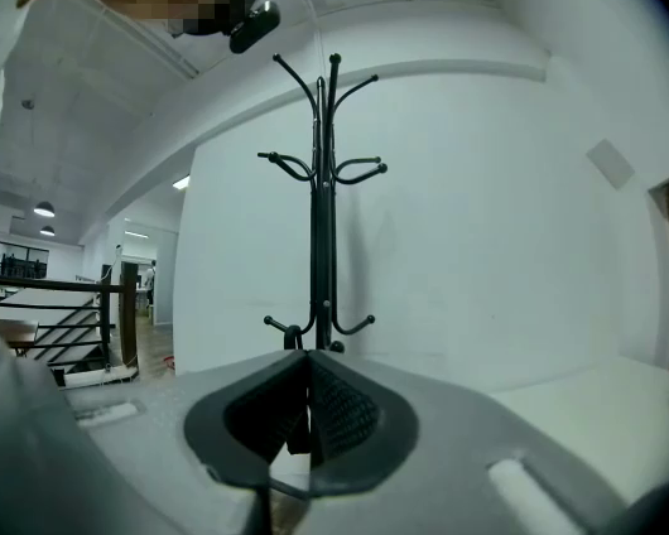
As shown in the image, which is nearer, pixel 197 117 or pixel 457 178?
pixel 457 178

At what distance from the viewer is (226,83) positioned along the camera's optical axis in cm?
105.3

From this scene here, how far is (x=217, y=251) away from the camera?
0.90 meters

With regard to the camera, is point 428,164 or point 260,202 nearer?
point 428,164

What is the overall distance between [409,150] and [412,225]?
321mm

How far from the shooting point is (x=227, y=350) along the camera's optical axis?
2.687 ft

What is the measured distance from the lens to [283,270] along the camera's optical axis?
2.556 feet

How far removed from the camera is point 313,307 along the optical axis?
1.300 feet

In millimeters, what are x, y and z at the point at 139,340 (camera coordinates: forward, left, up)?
(2513, 3744, -1545)

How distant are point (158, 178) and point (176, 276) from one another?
137.0cm

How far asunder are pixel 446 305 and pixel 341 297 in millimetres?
365

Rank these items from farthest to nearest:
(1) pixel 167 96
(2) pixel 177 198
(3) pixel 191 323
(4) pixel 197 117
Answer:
(2) pixel 177 198, (1) pixel 167 96, (4) pixel 197 117, (3) pixel 191 323

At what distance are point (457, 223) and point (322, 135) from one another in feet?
1.77

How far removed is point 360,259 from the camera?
70.2cm

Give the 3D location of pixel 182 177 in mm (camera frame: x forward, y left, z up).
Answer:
(2843, 3013, 1795)

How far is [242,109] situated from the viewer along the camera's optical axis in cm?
91.6

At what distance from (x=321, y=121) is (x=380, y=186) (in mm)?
362

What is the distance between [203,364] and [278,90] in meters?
1.68

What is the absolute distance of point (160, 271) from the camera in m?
3.71

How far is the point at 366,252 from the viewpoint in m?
0.70

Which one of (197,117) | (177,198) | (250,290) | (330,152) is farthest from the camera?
(177,198)

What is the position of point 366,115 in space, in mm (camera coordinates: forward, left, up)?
(748, -173, 711)
